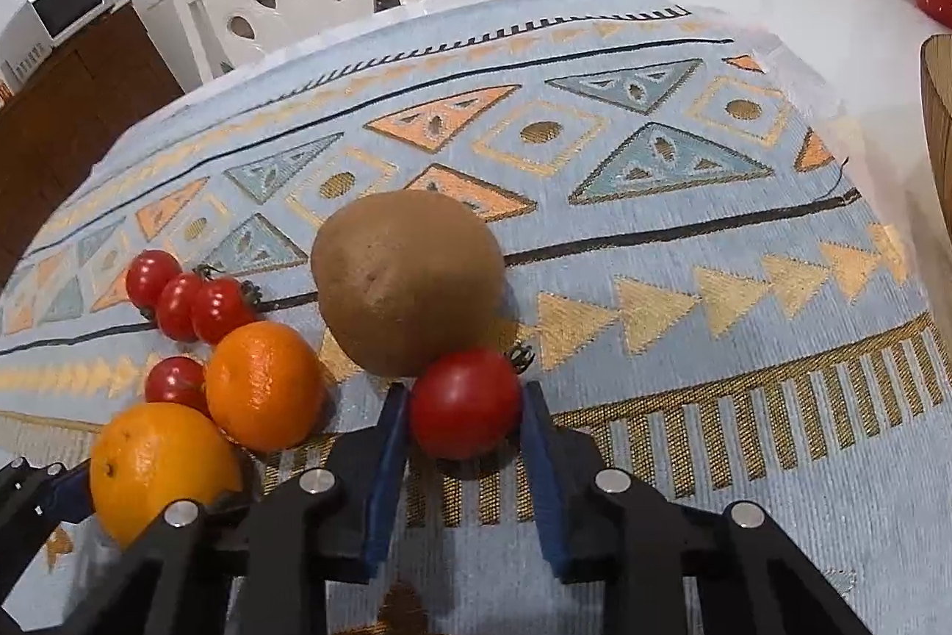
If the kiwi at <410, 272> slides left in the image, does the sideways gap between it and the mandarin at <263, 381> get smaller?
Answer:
Yes.
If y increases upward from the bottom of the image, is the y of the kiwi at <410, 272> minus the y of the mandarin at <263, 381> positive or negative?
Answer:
Positive.
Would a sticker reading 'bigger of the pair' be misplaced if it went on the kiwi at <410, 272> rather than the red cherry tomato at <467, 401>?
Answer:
No.
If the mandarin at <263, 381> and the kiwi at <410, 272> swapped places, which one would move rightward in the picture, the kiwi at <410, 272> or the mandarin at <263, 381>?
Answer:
The mandarin.
